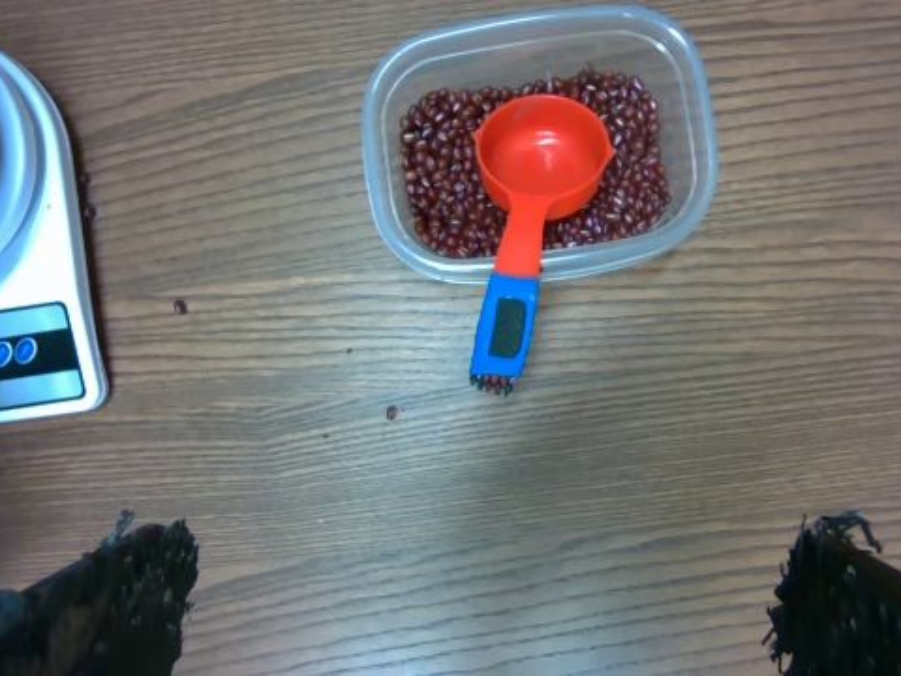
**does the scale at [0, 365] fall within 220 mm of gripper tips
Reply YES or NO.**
NO

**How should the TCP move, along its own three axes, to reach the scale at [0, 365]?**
left by 279 mm, down by 85 mm and forward by 228 mm

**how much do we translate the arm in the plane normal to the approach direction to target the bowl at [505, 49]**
right by 4 mm and up by 75 mm

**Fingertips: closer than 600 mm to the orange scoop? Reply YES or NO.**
YES

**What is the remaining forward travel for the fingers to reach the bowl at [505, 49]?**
~247 mm

